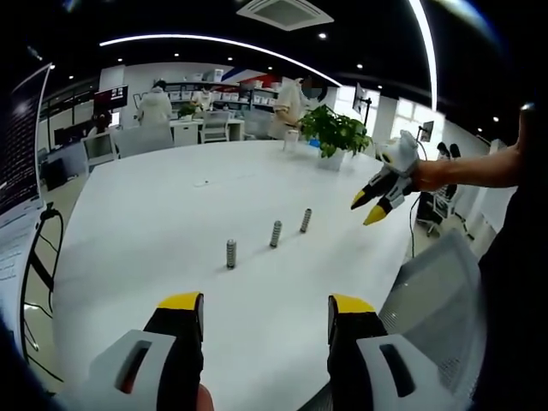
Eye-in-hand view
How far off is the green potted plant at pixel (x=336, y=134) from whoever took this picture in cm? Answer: 77.9
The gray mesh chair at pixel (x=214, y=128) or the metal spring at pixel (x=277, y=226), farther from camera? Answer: gray mesh chair
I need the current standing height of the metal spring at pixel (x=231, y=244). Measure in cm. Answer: 5.7
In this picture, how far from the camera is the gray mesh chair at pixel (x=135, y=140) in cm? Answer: 91.1
